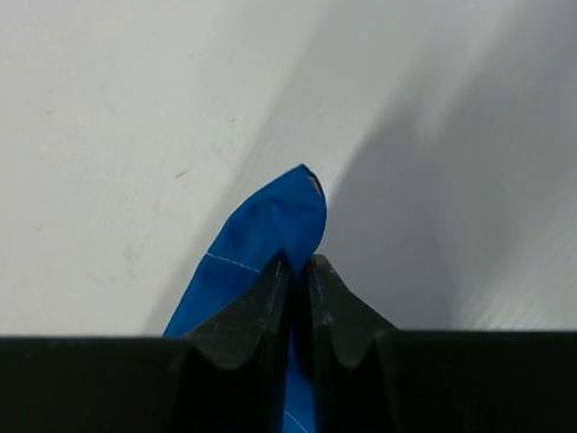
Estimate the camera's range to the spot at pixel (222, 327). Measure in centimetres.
8.6

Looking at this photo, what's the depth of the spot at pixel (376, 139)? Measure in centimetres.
22.1

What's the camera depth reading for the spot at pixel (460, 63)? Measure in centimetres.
20.2

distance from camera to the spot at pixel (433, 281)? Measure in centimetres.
22.4

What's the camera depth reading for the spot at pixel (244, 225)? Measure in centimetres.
14.8

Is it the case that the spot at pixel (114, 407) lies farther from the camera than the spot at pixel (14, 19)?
No

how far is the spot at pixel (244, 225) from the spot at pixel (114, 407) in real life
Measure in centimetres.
11.7

